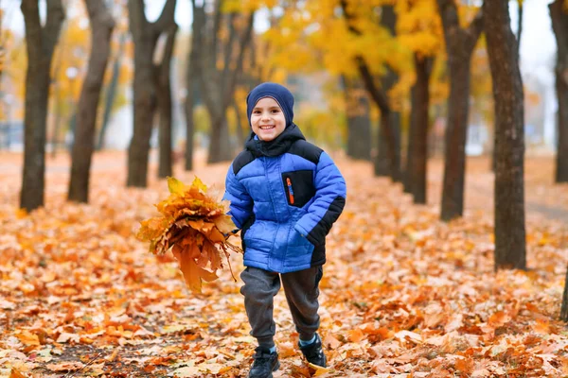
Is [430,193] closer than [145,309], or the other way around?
[145,309]

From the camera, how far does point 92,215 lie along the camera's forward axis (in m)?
10.4

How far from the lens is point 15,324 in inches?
194

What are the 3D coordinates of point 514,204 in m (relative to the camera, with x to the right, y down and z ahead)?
(2.54, 0.17, 6.93)

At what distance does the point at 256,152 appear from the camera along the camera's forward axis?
3826 millimetres

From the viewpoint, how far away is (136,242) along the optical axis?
8.90m

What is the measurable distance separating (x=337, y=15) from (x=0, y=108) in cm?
1123

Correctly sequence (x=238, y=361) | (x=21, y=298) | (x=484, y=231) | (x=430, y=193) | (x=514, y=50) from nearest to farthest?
(x=238, y=361) → (x=21, y=298) → (x=514, y=50) → (x=484, y=231) → (x=430, y=193)

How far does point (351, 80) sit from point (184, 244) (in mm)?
26196

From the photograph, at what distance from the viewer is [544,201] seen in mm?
16891

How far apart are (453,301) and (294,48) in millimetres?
20216

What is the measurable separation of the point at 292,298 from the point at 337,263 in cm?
392

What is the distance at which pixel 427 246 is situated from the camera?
8.74 metres

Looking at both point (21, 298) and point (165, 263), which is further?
point (165, 263)

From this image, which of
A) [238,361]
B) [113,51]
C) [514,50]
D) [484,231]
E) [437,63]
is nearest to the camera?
[238,361]

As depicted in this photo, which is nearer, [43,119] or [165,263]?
[165,263]

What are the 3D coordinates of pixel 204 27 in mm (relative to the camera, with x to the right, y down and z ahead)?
(-3169, -6471, 25250)

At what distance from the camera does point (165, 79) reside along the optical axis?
60.7ft

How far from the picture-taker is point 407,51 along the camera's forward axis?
16.5m

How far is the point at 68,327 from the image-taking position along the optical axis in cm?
491

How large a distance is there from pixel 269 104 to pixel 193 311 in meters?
2.72

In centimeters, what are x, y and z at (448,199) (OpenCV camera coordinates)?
(291, 19, 1116)

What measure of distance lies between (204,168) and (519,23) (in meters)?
12.7
